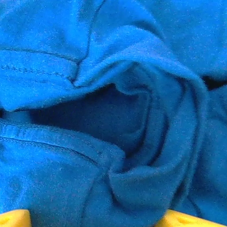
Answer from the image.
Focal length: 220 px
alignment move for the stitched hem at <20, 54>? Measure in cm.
Left by 2.9 cm, up by 6.3 cm
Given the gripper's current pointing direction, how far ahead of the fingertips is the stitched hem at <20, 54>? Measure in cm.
2.6 cm
